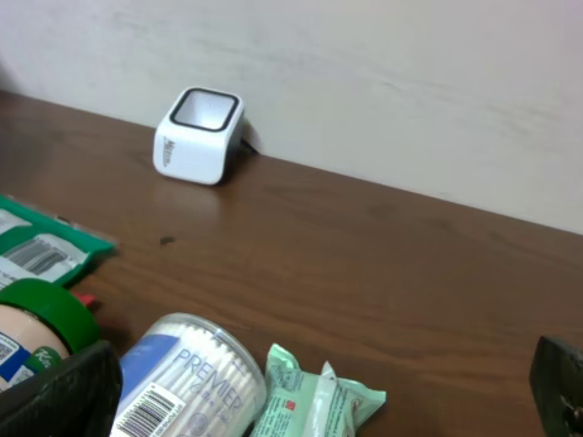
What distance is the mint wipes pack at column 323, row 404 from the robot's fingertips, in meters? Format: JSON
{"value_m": 0.162}

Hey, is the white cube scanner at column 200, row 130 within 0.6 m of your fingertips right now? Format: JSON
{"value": true}

